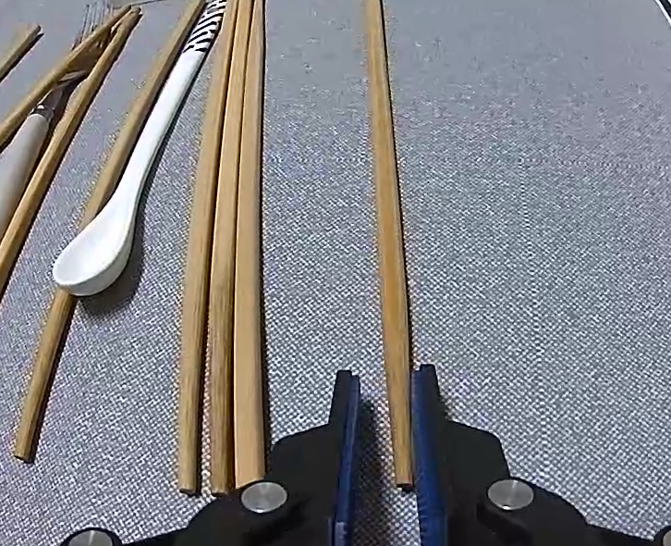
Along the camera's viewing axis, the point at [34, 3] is 12.9 in out.
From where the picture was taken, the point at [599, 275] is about 5.6 in away.
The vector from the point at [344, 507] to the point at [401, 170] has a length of 4.6 in.
